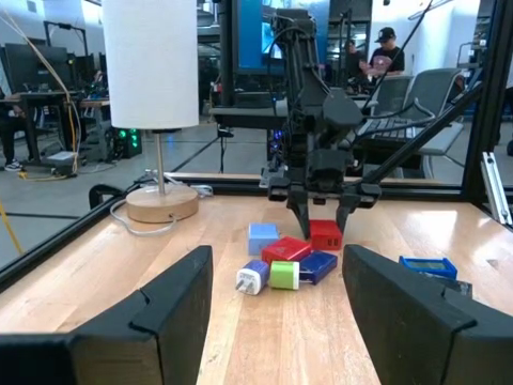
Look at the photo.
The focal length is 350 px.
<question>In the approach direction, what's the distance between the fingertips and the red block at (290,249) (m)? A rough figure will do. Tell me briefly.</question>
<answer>Estimated 0.32 m.</answer>
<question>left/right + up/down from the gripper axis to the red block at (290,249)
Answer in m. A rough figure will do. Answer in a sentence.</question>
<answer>Shift 0.05 m right and 0.17 m down.</answer>
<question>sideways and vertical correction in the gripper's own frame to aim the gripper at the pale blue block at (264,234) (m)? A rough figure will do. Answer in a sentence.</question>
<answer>Go 0.02 m right and 0.17 m down.</answer>
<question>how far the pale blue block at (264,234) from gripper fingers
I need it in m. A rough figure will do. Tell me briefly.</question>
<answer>0.40 m from the fingertips.</answer>
